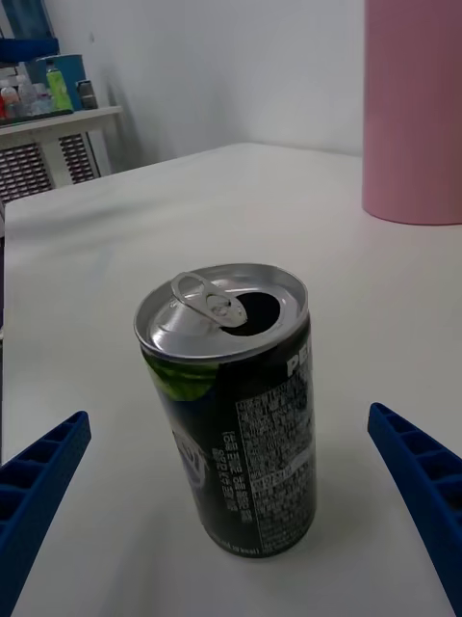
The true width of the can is 1.8 inches.
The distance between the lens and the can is 4.1 inches.
